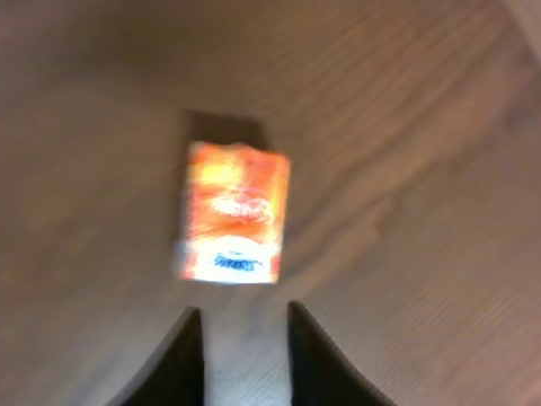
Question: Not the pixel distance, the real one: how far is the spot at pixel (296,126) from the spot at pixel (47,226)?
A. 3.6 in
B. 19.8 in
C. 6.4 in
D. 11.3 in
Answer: C

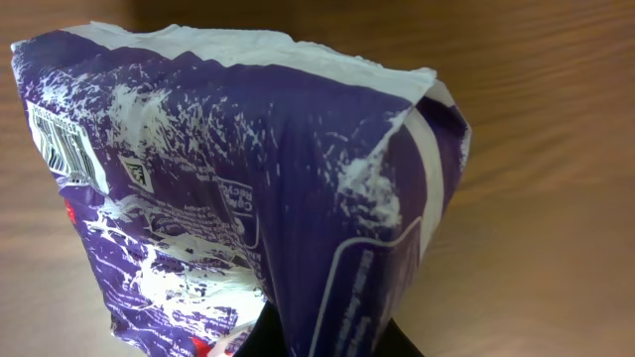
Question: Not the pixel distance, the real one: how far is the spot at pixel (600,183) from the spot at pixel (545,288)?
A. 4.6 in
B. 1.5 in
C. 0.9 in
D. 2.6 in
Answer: A

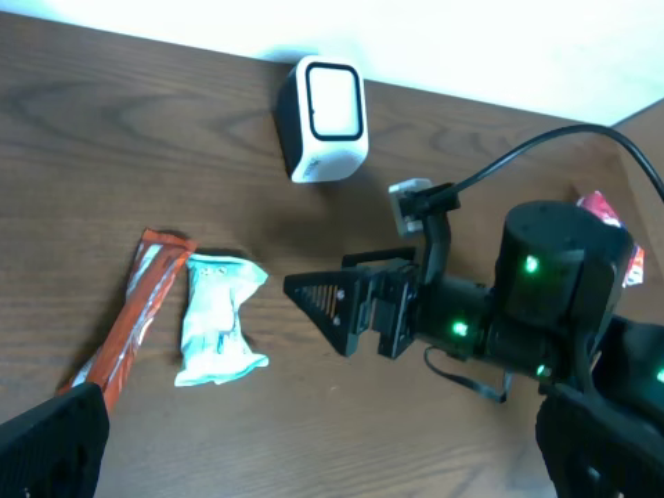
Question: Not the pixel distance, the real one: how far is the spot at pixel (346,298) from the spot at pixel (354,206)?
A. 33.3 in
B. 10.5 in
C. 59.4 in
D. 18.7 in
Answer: B

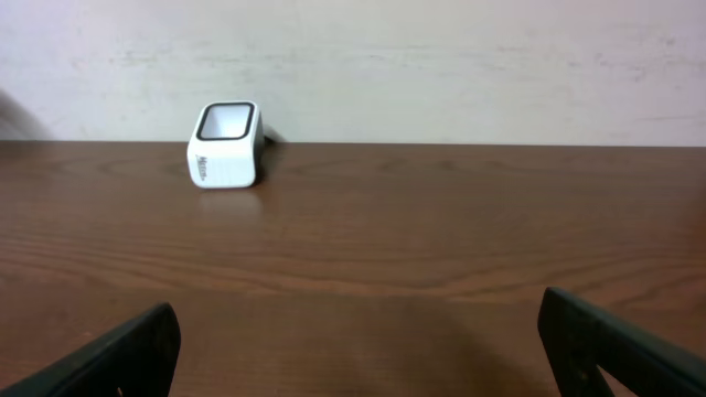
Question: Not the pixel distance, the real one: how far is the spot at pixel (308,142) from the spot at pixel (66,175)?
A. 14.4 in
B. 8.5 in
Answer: A

